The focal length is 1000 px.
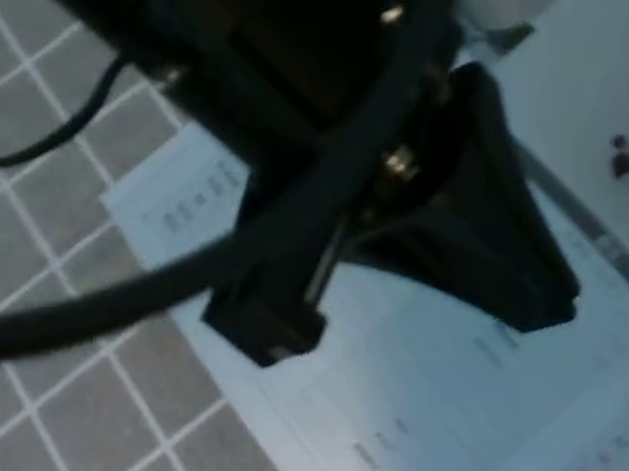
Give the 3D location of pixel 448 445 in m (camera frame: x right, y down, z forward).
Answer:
(0.049, 0.076, 0.364)

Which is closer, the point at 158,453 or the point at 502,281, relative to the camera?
the point at 502,281

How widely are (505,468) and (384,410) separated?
5.0cm

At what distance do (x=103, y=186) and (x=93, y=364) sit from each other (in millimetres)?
77

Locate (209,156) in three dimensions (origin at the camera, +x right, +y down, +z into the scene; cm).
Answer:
(-4.4, -3.3, 42.9)

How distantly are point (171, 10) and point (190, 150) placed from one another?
0.23 metres

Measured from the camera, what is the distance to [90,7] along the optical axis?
0.21 m

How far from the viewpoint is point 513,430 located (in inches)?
14.09

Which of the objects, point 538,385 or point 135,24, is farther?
point 538,385

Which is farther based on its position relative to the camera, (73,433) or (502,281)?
(73,433)

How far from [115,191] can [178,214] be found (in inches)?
1.28

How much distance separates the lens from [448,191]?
0.749 ft

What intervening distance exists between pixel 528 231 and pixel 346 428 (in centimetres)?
15.9

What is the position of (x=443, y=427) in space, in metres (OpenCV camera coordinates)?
(0.047, 0.070, 0.366)

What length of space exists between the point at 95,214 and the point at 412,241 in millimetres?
220

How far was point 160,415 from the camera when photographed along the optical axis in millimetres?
402

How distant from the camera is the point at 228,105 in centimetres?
21.5

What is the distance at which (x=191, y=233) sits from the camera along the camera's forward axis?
0.42m

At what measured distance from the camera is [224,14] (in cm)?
19.9

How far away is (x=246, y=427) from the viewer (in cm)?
38.9

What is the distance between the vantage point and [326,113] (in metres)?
0.21
